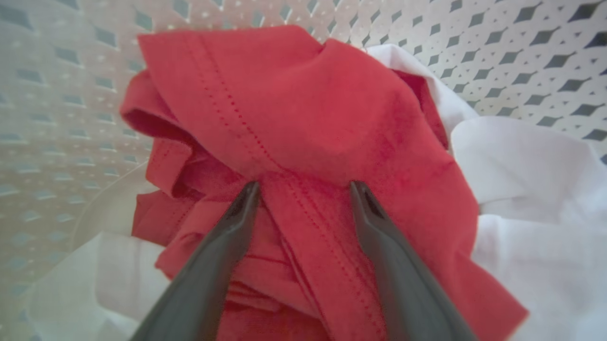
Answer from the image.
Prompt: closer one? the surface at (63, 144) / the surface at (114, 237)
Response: The surface at (63, 144).

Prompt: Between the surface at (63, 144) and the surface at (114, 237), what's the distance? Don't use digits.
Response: Sixty-one millimetres.

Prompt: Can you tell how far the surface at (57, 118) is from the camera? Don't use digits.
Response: Eighty-five millimetres.

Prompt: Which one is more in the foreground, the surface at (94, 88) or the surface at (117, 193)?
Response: The surface at (94, 88).

